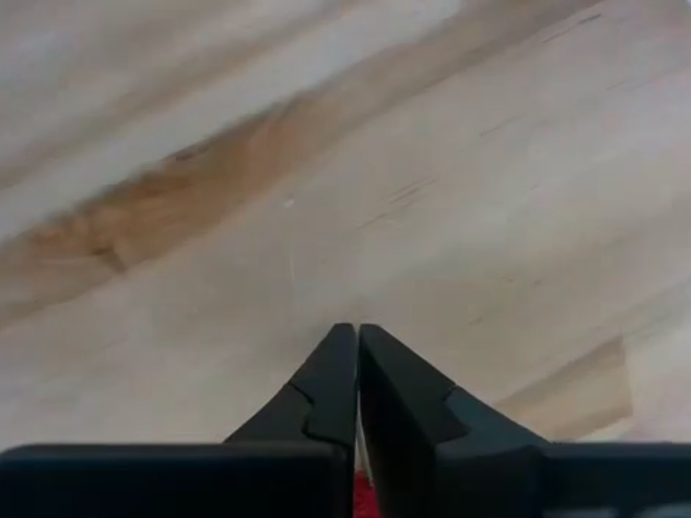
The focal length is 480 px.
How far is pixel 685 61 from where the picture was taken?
0.111m

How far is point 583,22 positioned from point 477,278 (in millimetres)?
58

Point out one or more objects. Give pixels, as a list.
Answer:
- strawberry (358, 499)

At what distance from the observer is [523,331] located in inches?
4.93

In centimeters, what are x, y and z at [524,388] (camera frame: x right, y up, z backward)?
(4.9, -3.6, -13.3)

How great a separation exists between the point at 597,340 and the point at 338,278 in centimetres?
7.9

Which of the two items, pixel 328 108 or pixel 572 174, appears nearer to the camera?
pixel 328 108

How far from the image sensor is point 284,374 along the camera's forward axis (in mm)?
109

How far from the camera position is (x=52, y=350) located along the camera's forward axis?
0.300ft

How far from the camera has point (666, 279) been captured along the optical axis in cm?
13.4

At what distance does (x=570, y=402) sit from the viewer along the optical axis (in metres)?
0.140

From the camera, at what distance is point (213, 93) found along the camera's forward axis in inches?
3.34

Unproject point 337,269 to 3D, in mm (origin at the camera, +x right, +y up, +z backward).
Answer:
(-2, -2, -104)

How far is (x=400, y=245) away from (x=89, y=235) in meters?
0.063

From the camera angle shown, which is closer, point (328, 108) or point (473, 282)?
point (328, 108)

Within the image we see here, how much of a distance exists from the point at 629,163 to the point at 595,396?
0.068 m

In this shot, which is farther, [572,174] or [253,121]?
[572,174]

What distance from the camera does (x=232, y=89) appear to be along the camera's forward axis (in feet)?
0.281
